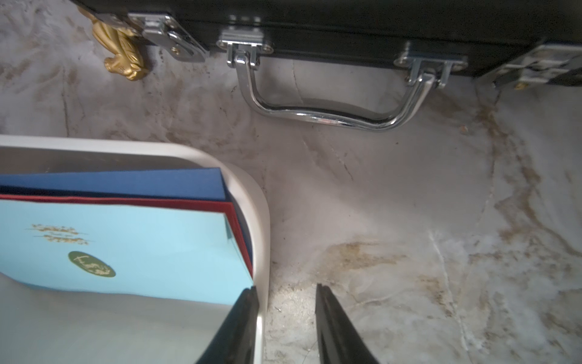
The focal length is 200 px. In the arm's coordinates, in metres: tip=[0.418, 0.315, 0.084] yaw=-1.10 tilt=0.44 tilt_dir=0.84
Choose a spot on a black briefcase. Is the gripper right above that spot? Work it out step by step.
Black briefcase: at (512, 43)
Spot straight below the gripper: (301, 245)
Gap right in the picture ≈ 0.096 m
Gap up in the picture ≈ 0.106 m
Picture right, in the arm's axes = (cos(yaw), sin(yaw)) = (cos(-1.10), sin(-1.10)) = (0.454, -0.891)
Picture up, in the arm's axes = (-sin(yaw), cos(yaw)) = (0.891, 0.454)
Move = gap right × picture right + gap up × picture up = 0.096 × (0.454, -0.891) + 0.106 × (0.891, 0.454) = (0.138, -0.037) m
New position = tip + move = (0.418, 0.315) + (0.138, -0.037) = (0.556, 0.278) m
Length of the move = √(0.138² + (-0.037)²) = 0.143 m
Lined up (within 0.02 m)? 0.143 ≥ 0.02, so no
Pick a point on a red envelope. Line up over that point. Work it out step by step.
Red envelope: at (211, 206)
Spot straight below the gripper: (301, 245)
Gap right in the picture ≈ -0.033 m
Gap up in the picture ≈ 0.039 m
Picture right, in the arm's axes = (cos(yaw), sin(yaw)) = (cos(-1.10), sin(-1.10)) = (0.454, -0.891)
Picture up, in the arm's axes = (-sin(yaw), cos(yaw)) = (0.891, 0.454)
Move = gap right × picture right + gap up × picture up = -0.033 × (0.454, -0.891) + 0.039 × (0.891, 0.454) = (0.020, 0.047) m
New position = tip + move = (0.418, 0.315) + (0.020, 0.047) = (0.438, 0.362) m
Length of the move = √(0.020² + 0.047²) = 0.051 m
Already lined up (within 0.02 m)? 0.051 ≥ 0.02, so no
